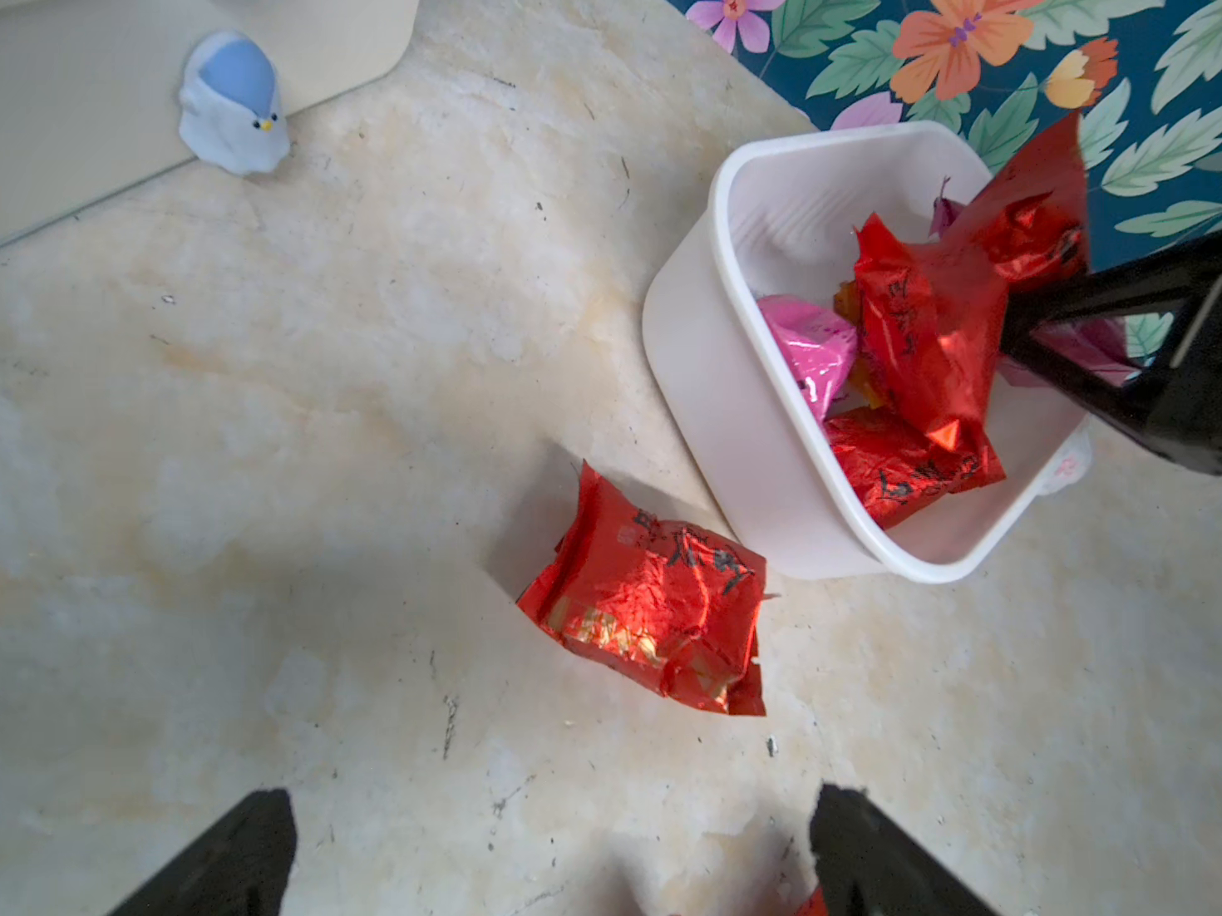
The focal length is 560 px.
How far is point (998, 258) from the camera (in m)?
0.195
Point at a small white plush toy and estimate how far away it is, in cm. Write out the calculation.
Position in the image: (233, 126)
Endpoints: (182, 114), (279, 95)
Span in the image = sqrt((279 - 182)**2 + (114 - 95)**2) = 99 px
Real span ~ 2.6 cm
Distance = focal length * real span / span in the image = 560 * 2.6 / 99 = 14.7 cm
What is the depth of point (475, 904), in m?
0.158
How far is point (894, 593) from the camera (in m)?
0.281
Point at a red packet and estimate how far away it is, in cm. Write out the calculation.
Position in the image: (648, 593)
Endpoints: (558, 546), (756, 643)
Span in the image = sqrt((756 - 558)**2 + (643 - 546)**2) = 220 px
Real span ~ 7.0 cm
Distance = focal length * real span / span in the image = 560 * 7.0 / 220 = 17.8 cm
